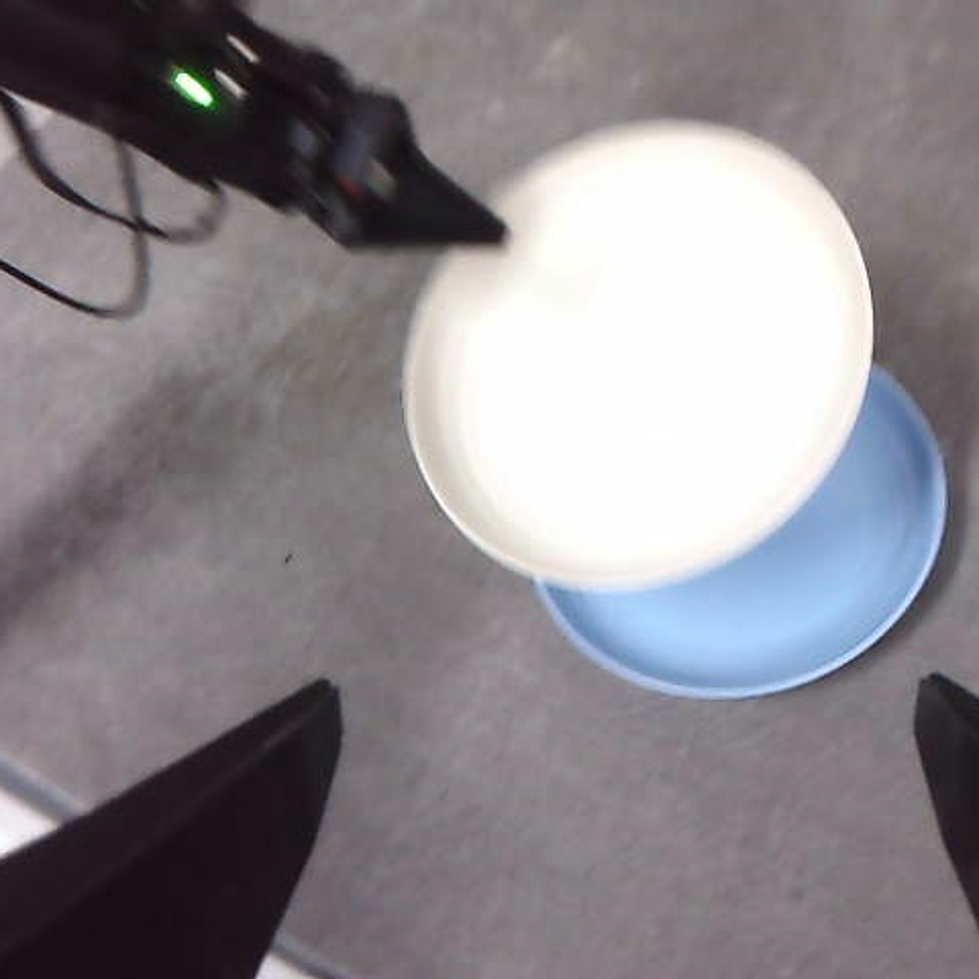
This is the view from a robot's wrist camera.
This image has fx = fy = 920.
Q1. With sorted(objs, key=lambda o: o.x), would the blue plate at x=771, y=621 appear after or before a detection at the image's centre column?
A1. after

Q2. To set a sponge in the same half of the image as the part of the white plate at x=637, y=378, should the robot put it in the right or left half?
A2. right

